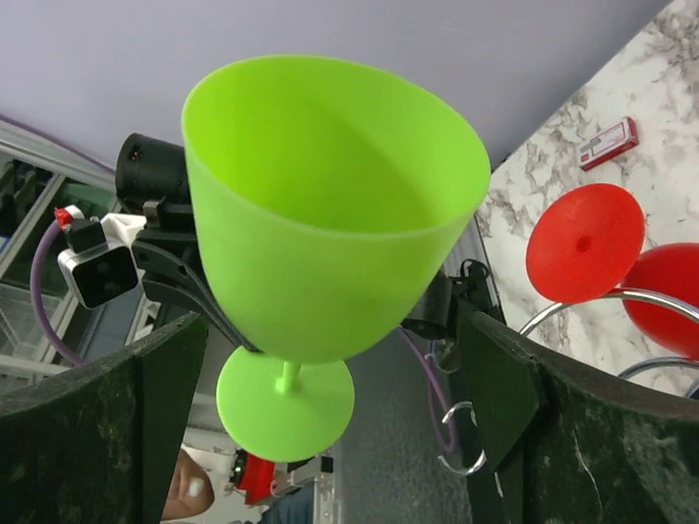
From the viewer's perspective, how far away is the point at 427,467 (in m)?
0.64

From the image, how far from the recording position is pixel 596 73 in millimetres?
597

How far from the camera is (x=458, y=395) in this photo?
0.64m

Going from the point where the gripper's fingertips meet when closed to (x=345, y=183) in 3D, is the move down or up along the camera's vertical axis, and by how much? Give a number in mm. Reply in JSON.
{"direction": "up", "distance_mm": 50}

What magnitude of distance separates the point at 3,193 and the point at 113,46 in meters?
2.16

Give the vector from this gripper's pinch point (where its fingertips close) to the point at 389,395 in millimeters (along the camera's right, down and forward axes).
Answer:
(76, 224, 642)

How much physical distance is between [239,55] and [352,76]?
0.55 m

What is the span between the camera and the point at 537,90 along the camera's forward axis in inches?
25.93

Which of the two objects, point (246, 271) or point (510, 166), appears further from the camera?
point (510, 166)

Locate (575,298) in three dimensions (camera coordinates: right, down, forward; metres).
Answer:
(0.127, 0.020, 0.242)

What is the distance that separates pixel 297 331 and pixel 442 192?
0.07 meters

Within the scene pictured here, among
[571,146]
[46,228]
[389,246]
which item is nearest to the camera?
[389,246]

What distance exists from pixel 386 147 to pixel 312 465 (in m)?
0.89

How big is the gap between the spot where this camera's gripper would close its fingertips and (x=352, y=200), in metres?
0.05

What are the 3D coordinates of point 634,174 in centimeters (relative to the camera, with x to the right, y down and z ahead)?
(33.0, -10.5, 49.7)

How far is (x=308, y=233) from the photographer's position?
9.1cm

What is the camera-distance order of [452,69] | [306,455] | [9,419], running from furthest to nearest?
[452,69]
[306,455]
[9,419]

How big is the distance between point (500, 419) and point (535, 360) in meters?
0.02

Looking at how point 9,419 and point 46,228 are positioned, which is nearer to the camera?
point 9,419

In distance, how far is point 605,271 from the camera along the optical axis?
0.23 metres

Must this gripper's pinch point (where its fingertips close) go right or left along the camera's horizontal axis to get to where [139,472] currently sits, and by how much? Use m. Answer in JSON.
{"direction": "left", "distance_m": 0.042}

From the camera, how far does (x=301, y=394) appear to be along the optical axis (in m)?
0.23

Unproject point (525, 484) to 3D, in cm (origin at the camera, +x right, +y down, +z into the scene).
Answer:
(3.9, 5.0, 9.6)

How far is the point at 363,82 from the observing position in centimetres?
14.5

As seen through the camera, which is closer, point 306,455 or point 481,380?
point 481,380

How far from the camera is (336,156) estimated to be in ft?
0.54

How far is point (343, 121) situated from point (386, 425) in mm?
705
